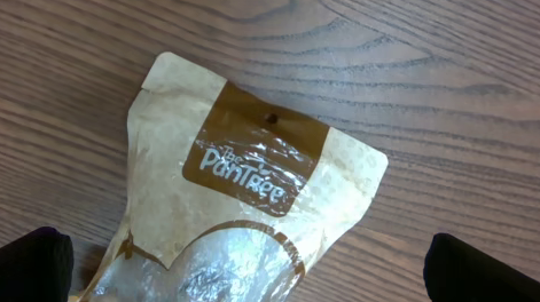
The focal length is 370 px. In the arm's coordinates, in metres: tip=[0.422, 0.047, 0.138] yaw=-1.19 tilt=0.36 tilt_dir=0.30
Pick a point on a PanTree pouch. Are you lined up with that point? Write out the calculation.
PanTree pouch: at (252, 181)
Spot straight below the gripper: (238, 157)
Error right in the image ≈ 0.008 m
Error up in the image ≈ -0.015 m
Image right, in the arm's axes = (cos(yaw), sin(yaw)) = (cos(-1.19), sin(-1.19)) = (0.372, -0.928)
Image up, in the arm's axes = (-sin(yaw), cos(yaw)) = (0.928, 0.372)
Move = error right × image right + error up × image up = 0.008 × (0.372, -0.928) + (-0.015) × (0.928, 0.372) = (-0.011, -0.013) m
Target = tip + move = (0.422, 0.047) + (-0.011, -0.013) = (0.411, 0.034) m
Length of the move = √((-0.011)² + (-0.013)²) = 0.017 m
Lined up (within 0.02 m)? 0.017 < 0.02, so yes
